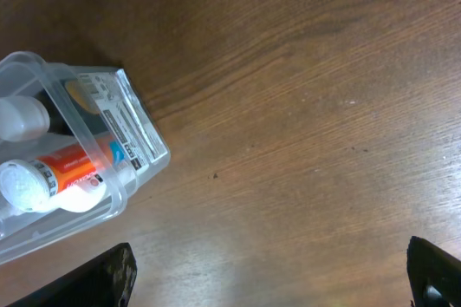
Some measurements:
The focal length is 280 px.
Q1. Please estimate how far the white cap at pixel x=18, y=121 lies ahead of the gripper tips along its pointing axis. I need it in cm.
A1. 11 centimeters

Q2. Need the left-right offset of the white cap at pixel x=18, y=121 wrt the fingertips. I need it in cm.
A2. left: 16 centimeters

